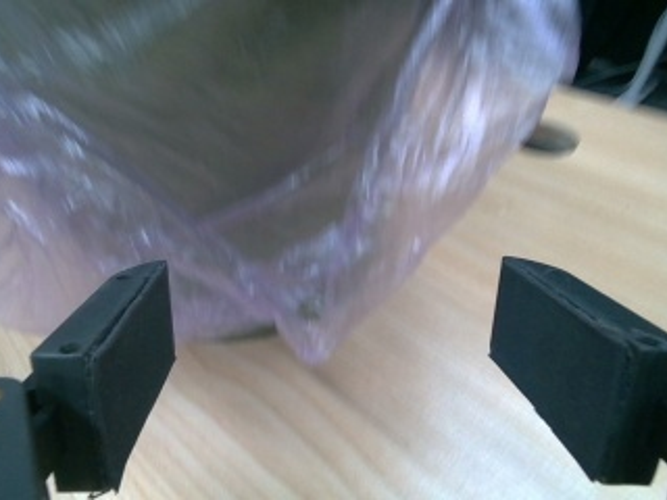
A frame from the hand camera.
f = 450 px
1. What distance separates the point at (563, 465) from the camera?
Approx. 17.7 cm
2. how far away is the point at (426, 434) from the camera in this shot
Approx. 18.4 cm
3. Is the point at (171, 390) further away from the camera than the point at (459, 284)?
Nope
4. How far do you reckon the point at (595, 38) is from the point at (476, 365)?
Approx. 182.5 cm
5. Camera distance of the point at (476, 365)?
Approx. 20.6 cm
6. depth from camera for the point at (595, 38)
Approx. 163.4 cm
7. Report the depth value at the point at (584, 426).
Approx. 7.5 cm
